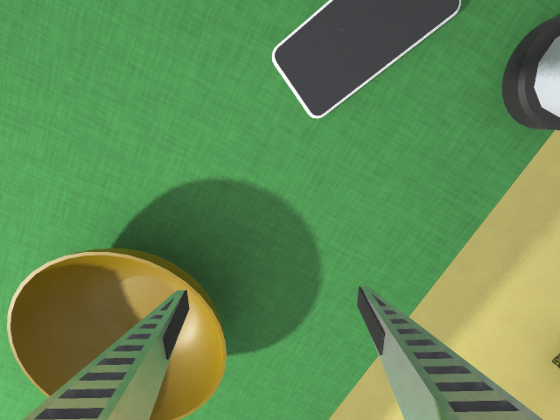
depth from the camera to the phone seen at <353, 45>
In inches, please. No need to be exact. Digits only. 9
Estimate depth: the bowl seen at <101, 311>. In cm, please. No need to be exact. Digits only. 31
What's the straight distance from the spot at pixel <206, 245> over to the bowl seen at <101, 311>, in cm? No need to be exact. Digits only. 14
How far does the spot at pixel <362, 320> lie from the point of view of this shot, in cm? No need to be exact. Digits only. 33
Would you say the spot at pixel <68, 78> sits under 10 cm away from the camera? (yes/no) no
